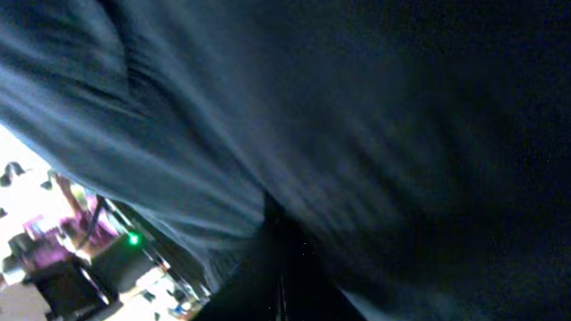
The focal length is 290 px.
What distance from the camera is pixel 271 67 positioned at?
0.223 feet

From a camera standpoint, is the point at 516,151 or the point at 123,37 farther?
the point at 123,37

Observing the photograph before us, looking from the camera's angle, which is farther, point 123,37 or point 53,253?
point 53,253

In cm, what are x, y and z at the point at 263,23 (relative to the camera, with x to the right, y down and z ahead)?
(-0.5, -2.9, 6.2)

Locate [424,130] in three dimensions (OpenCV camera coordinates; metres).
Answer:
(0.029, -0.006, 0.060)

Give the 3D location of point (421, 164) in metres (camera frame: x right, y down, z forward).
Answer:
(0.030, 0.001, 0.065)

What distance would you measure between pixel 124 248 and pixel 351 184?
1.211 feet

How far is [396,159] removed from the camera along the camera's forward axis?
0.220ft

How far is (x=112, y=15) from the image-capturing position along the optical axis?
87 millimetres

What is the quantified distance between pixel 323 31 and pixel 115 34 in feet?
0.235

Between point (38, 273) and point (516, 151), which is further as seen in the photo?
point (38, 273)

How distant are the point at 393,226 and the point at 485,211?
2.2 cm

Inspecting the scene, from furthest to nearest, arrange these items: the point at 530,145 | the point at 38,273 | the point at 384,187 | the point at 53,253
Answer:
the point at 53,253 → the point at 38,273 → the point at 384,187 → the point at 530,145

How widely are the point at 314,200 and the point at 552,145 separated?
54 mm

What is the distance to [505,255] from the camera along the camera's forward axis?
6.6 cm

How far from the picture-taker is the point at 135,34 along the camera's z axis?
8.7 cm

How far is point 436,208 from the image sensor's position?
2.74 inches

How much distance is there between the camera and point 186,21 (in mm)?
74

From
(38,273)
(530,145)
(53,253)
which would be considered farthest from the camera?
(53,253)

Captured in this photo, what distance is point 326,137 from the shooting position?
7.3cm

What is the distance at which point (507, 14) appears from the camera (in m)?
0.042

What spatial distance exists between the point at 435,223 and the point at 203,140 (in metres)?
0.074
